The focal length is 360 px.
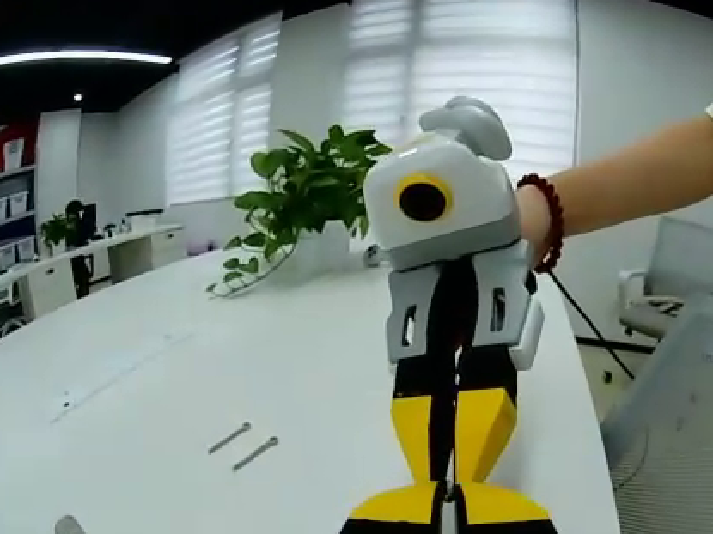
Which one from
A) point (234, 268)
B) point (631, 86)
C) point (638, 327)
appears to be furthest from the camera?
point (631, 86)

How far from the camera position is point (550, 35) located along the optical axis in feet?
6.08

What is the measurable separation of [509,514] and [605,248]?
2.46 m

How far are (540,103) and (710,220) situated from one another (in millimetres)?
1363

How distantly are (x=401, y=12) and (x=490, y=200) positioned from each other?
9.467ft

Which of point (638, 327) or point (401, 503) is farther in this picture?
point (638, 327)

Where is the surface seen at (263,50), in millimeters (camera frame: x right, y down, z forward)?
(-983, -2042, 2939)

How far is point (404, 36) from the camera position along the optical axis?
232.1 cm

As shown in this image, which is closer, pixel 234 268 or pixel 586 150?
pixel 234 268

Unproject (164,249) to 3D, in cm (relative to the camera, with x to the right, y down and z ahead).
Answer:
(-172.0, -21.1, 291.1)

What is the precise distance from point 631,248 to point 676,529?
7.700 ft

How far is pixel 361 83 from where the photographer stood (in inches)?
99.61

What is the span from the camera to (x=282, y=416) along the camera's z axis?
0.33 meters

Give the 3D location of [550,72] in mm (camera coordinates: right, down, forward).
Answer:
(1160, -1346, 1911)

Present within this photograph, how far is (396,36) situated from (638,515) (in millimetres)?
2917

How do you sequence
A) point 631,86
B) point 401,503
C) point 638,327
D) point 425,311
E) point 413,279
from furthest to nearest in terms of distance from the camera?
point 631,86
point 638,327
point 413,279
point 425,311
point 401,503

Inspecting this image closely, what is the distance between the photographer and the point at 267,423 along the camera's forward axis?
1.043 ft

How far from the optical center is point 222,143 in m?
3.29

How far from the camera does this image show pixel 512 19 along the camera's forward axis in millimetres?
1949

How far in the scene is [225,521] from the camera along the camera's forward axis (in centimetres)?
20.1

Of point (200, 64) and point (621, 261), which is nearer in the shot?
point (621, 261)

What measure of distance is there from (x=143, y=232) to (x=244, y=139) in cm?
121.0

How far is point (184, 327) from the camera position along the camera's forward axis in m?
0.57
